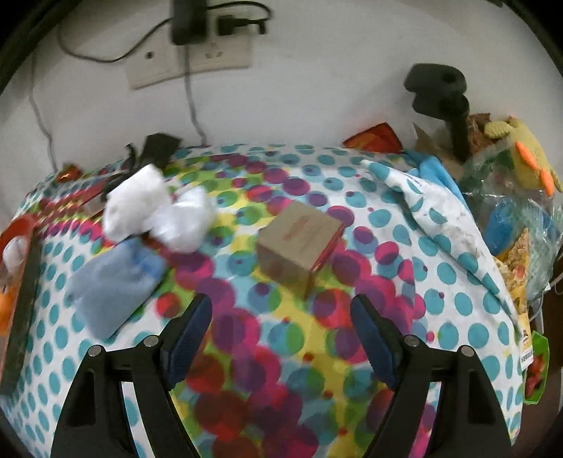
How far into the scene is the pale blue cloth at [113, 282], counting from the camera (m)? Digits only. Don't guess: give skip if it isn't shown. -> 0.126
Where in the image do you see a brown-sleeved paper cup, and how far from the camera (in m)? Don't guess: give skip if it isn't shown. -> skip
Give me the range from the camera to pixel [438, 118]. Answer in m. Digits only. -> 0.188
